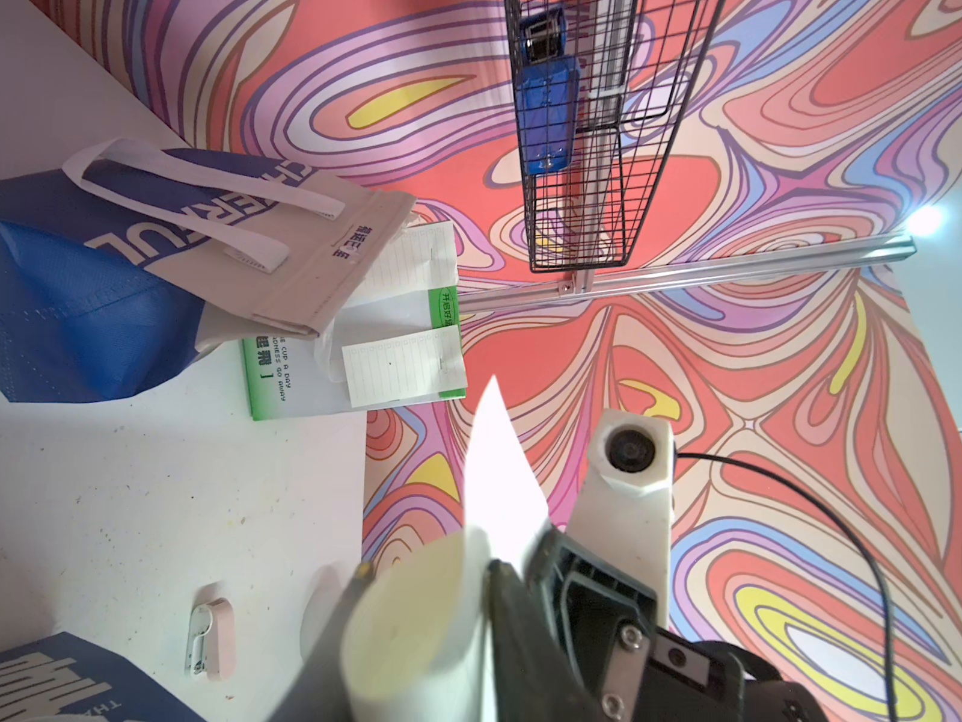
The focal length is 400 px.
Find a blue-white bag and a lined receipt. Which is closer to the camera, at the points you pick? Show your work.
Blue-white bag: at (70, 266), depth: about 21.0 cm
Lined receipt: at (406, 367), depth: about 47.4 cm
Comparison: 21.0 < 47.4
Answer: blue-white bag
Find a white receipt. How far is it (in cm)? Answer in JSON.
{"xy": [414, 264], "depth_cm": 47.6}
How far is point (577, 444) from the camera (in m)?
0.738
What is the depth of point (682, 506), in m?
0.661
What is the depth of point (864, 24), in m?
0.382
